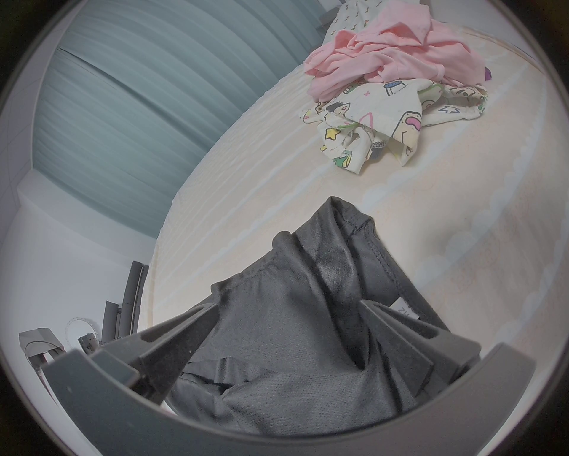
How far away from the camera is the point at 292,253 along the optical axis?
0.469 ft

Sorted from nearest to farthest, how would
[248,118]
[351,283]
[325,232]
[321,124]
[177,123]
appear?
[351,283]
[325,232]
[321,124]
[248,118]
[177,123]

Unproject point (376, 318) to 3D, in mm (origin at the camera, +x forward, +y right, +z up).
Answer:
(66, 48, -47)

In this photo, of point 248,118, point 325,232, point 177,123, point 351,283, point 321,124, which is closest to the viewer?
point 351,283

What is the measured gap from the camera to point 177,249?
0.454 metres

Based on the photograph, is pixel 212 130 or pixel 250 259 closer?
pixel 250 259

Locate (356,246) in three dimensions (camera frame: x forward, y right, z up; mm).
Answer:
(120, 59, -15)

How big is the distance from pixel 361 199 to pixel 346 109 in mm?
103

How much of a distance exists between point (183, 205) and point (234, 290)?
72.3 centimetres

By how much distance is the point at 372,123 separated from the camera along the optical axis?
10.7 centimetres

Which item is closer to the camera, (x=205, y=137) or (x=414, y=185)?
(x=414, y=185)

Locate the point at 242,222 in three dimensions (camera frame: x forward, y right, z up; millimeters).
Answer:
(249, -69, 9)

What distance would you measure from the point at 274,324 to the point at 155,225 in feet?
8.091

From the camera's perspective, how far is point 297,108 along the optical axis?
0.327 meters

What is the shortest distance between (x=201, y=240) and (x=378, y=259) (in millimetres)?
355

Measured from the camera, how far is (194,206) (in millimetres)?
519

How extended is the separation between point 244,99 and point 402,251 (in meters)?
1.492

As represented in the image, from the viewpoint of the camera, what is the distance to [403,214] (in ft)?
0.353

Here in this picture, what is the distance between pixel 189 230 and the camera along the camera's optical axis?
17.29 inches

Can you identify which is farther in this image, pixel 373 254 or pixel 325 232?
pixel 325 232

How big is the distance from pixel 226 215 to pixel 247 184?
76 mm

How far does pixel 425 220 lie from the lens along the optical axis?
0.095 m

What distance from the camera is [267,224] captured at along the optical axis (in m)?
0.207
